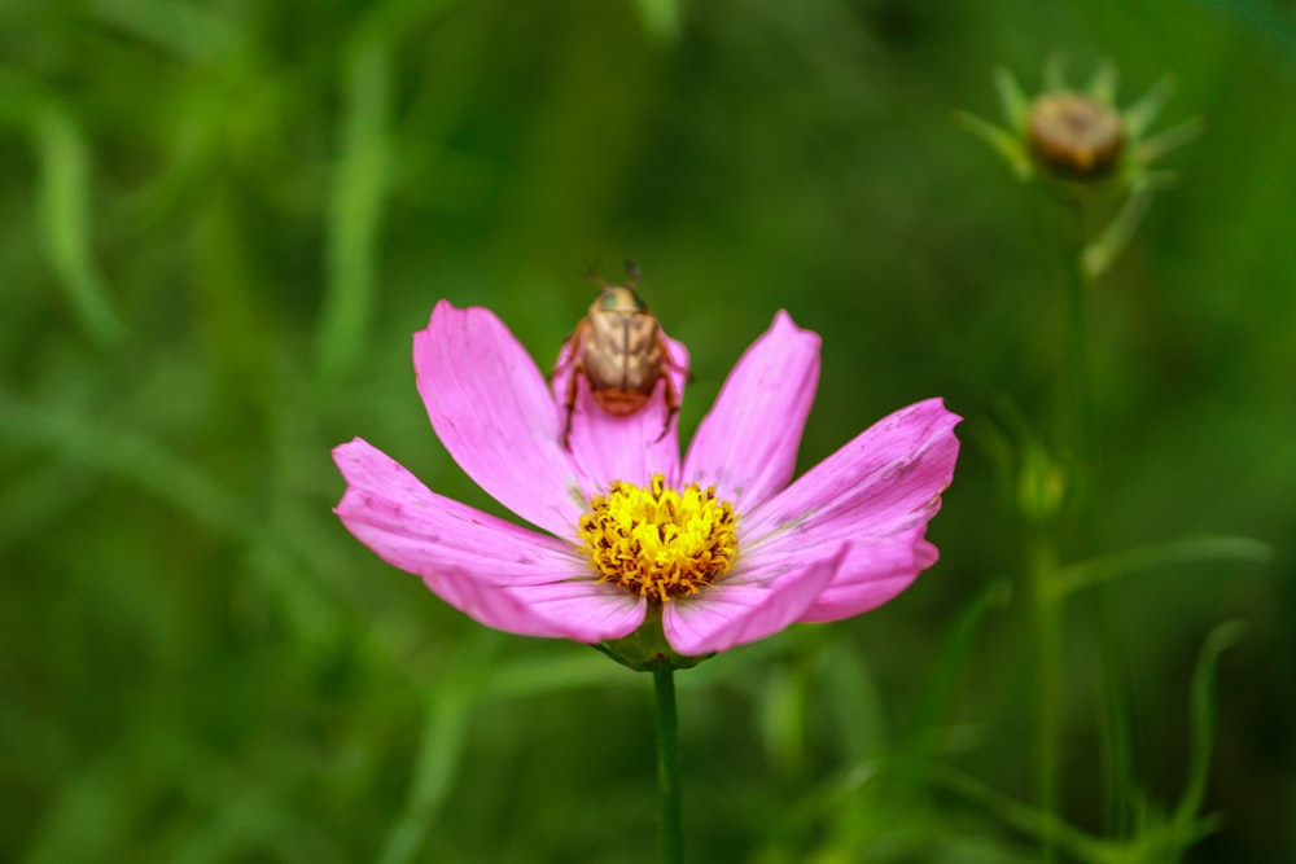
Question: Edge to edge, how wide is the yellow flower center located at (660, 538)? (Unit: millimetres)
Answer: 15

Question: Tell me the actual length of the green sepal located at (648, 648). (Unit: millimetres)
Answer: 10

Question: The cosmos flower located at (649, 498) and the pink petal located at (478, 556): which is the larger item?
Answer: cosmos flower

